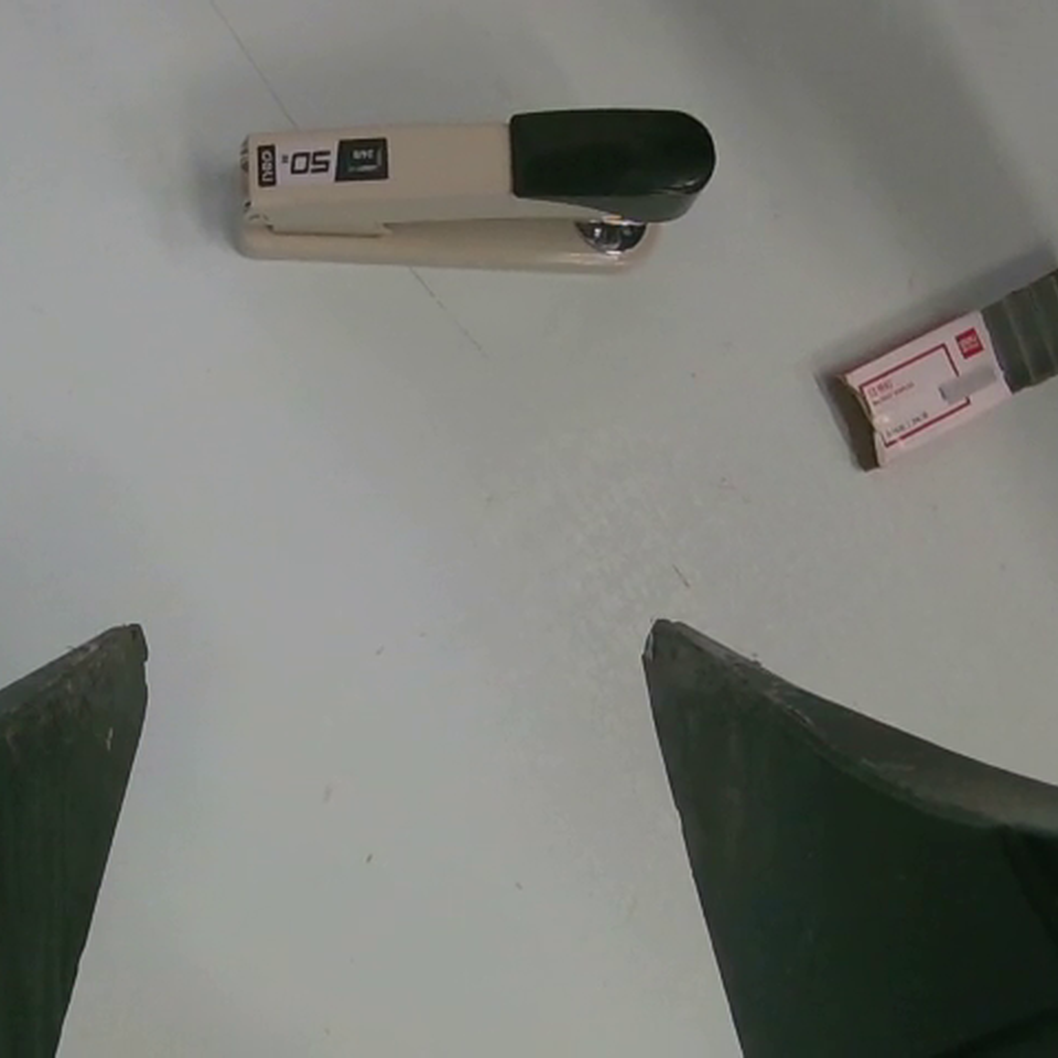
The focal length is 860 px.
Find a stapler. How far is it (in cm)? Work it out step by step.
Pixel: (554, 188)
Edges: (245, 191), (702, 191)
Size in the image = 702 - 245 = 457 px
Real size: about 14.1 cm
Depth = focal length * real size / size in the image = 860 * 14.1 / 457 = 26.5 cm
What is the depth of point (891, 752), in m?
0.087
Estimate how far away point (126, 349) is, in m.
0.283
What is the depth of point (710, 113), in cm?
32.7
